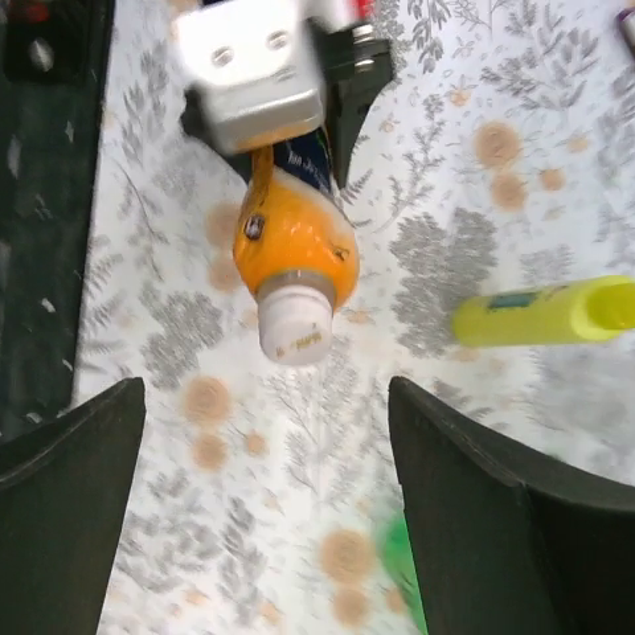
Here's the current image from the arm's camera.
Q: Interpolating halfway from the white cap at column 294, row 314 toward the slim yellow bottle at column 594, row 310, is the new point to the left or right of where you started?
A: right
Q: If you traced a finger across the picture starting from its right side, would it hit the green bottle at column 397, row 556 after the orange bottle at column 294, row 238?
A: no
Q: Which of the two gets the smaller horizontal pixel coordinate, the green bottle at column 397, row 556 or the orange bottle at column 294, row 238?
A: the orange bottle
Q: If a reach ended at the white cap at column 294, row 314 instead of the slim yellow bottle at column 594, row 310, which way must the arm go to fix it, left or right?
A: right
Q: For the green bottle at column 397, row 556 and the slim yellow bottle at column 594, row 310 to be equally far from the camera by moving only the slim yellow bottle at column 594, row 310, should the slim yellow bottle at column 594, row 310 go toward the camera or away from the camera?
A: away from the camera
